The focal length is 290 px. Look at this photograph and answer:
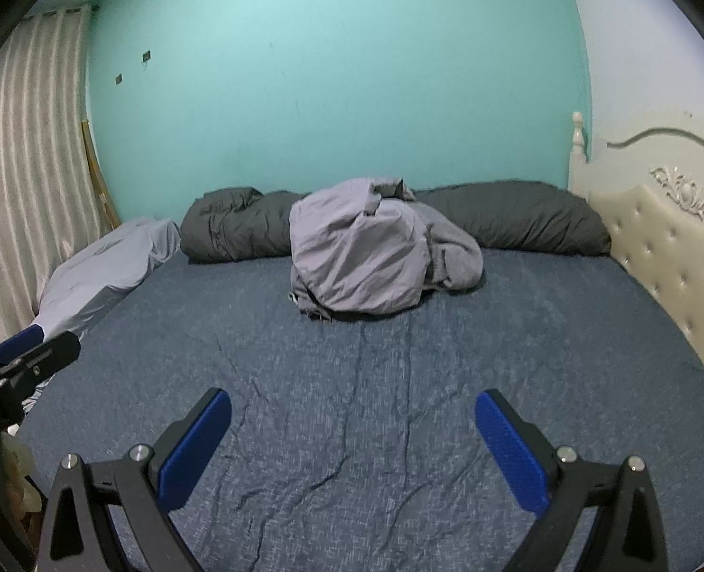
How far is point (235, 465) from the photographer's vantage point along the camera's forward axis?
0.38 m

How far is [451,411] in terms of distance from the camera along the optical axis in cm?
44.9

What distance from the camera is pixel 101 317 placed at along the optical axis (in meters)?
0.85

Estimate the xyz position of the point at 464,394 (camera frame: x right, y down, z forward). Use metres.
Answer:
(0.203, 0.193, 0.476)

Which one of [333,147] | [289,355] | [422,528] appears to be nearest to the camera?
[422,528]

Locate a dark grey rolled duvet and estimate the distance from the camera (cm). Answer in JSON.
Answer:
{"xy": [511, 219], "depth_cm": 88.7}

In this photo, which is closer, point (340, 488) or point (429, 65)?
point (340, 488)

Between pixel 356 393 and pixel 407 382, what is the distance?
9.7cm

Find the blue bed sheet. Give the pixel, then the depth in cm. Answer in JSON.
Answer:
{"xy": [354, 409], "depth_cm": 47.6}

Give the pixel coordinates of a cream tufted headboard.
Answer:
(672,266)

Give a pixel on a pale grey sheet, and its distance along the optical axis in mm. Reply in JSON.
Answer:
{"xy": [112, 262], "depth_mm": 1072}

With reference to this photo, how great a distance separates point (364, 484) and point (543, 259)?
3.003ft

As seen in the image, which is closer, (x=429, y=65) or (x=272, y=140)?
(x=429, y=65)

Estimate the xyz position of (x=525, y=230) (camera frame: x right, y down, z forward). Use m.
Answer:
(0.595, -0.202, 0.874)

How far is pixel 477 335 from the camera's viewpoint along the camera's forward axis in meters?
0.61

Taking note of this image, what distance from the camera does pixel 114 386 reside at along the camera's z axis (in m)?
0.54

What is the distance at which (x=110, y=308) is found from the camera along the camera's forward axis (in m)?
0.90

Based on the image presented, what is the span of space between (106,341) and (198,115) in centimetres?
122.7

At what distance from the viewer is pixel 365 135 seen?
48.58 inches

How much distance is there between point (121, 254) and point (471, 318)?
1532 mm

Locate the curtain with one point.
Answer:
(23, 172)

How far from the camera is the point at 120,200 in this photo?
152.7cm
